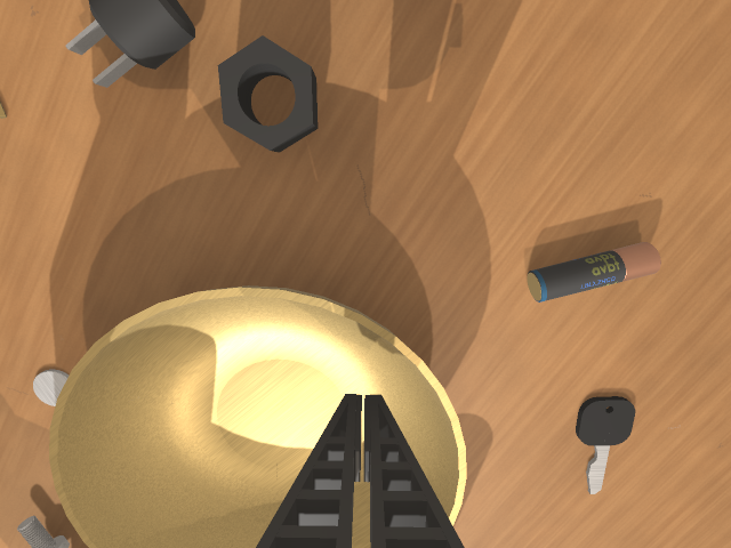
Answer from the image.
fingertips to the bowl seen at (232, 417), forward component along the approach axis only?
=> 0.032 metres
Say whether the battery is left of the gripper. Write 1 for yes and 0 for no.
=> 0
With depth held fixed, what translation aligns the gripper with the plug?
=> Left by 0.073 metres; up by 0.131 metres
